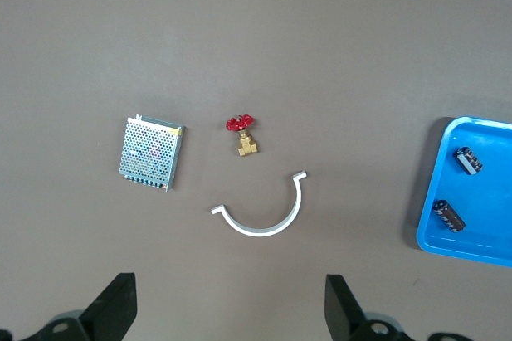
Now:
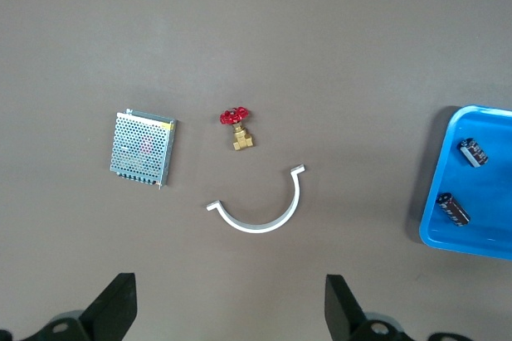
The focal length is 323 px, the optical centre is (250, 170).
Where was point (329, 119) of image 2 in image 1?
[330, 128]
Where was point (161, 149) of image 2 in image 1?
[169, 154]
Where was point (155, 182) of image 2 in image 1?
[162, 186]
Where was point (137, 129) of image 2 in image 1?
[146, 134]
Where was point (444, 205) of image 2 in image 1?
[440, 211]
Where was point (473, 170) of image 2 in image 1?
[468, 177]
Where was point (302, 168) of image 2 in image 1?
[304, 174]
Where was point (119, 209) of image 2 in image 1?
[126, 212]
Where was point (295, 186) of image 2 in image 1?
[297, 191]
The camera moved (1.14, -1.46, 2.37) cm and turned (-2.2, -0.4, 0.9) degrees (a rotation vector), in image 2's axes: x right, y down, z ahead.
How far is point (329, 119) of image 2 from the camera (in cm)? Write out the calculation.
In image 1: (330, 128)
Lens distortion: small
Corrected for the turn = (330, 128) rotated by (2.2, 0.4, -0.9) degrees = (332, 114)
Parallax in y = 114 − 119 = -5 px, too small to triangulate
Depth ≈ 58.8 cm
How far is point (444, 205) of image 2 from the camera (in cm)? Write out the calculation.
In image 1: (440, 211)
Lens distortion: small
Corrected for the turn = (440, 211) rotated by (2.2, 0.4, -0.9) degrees = (443, 196)
Parallax in y = 196 − 205 = -9 px, too small to triangulate
Depth ≈ 57.9 cm
